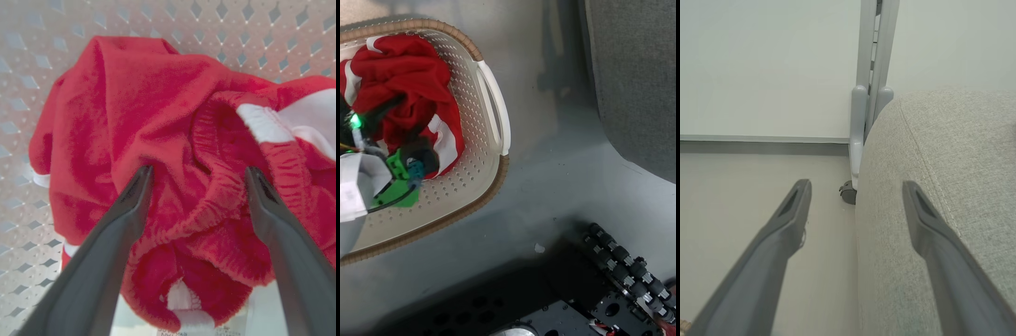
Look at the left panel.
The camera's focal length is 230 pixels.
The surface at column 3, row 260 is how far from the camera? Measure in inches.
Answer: Approx. 7.9 inches.
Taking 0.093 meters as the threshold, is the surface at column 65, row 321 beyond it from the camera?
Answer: No.
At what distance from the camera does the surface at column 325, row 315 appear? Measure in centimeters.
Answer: Approx. 5.0 centimeters.
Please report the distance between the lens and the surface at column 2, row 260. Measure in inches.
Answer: Approx. 7.9 inches.
